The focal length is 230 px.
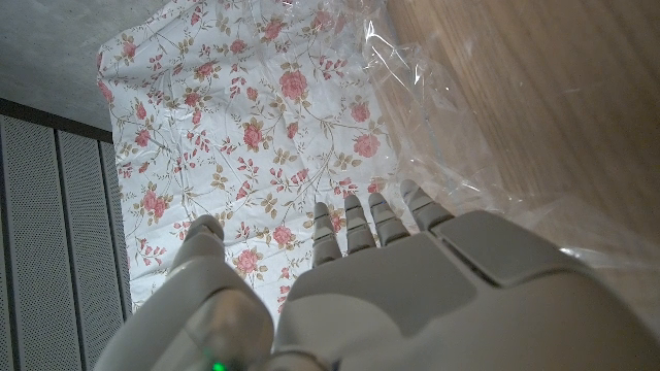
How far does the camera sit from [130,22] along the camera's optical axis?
941 millimetres

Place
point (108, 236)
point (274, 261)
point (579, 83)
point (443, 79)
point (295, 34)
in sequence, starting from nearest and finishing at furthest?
point (579, 83) < point (443, 79) < point (274, 261) < point (295, 34) < point (108, 236)

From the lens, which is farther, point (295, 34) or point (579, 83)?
point (295, 34)

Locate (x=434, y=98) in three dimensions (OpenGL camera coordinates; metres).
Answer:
(0.119, 0.092, -0.248)

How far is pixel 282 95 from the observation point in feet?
2.215

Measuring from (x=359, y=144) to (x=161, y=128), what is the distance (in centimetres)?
64.9

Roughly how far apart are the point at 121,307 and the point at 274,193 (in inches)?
52.25

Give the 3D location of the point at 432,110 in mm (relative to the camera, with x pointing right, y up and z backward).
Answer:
(123, 85, -263)

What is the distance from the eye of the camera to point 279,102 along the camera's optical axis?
0.676m

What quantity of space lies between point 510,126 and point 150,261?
2.911 ft

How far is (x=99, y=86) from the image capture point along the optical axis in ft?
2.761

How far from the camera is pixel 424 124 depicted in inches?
11.69

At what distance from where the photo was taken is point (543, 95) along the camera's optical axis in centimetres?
11.9

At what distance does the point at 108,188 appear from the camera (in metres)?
1.414

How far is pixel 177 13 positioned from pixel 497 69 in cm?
103.9

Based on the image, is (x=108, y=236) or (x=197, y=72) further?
(x=108, y=236)

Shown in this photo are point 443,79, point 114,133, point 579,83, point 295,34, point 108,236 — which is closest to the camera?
point 579,83

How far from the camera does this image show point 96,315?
3.832ft

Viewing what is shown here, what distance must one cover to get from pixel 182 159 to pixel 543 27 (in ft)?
2.690

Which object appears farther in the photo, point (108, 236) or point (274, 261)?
point (108, 236)

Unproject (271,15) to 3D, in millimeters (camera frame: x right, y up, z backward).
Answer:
(-168, 508, -724)

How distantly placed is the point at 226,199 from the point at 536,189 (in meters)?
0.682

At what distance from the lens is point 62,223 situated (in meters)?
1.152
